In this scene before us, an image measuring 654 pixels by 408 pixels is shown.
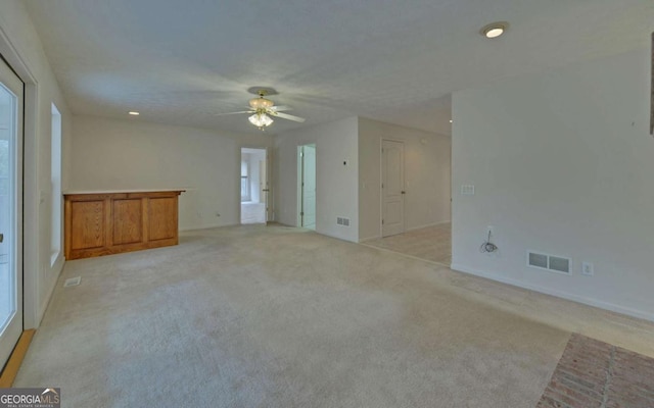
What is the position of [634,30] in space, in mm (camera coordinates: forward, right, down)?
(2260, 2418, -1372)

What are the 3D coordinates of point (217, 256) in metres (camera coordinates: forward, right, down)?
(4.43, -1.69, 0.81)

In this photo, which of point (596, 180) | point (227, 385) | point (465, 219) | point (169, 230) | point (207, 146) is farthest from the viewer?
point (207, 146)

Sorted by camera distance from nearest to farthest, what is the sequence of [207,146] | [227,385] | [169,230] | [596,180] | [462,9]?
[227,385] < [462,9] < [596,180] < [169,230] < [207,146]

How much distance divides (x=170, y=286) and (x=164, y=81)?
2451 millimetres

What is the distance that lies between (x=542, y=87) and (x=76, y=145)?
7462 mm

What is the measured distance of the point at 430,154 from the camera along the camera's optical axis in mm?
7133

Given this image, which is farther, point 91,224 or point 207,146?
point 207,146

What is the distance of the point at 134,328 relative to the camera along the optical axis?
231cm

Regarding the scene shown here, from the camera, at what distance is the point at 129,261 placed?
4.16m

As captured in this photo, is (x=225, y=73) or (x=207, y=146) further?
(x=207, y=146)

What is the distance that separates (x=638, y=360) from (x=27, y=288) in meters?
4.50

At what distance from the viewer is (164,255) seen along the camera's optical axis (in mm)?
4484

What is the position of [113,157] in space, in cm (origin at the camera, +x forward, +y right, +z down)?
(580, -431, -94)

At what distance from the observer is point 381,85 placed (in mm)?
3582

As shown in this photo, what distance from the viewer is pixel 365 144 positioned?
5.52 meters

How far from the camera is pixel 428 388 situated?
1676 millimetres

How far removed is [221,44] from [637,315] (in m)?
4.48

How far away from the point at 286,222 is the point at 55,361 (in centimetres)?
571

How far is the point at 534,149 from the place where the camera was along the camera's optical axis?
319 cm

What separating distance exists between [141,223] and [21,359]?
126 inches

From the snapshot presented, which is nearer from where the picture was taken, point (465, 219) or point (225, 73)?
point (225, 73)

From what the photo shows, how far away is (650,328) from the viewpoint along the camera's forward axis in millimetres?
2395
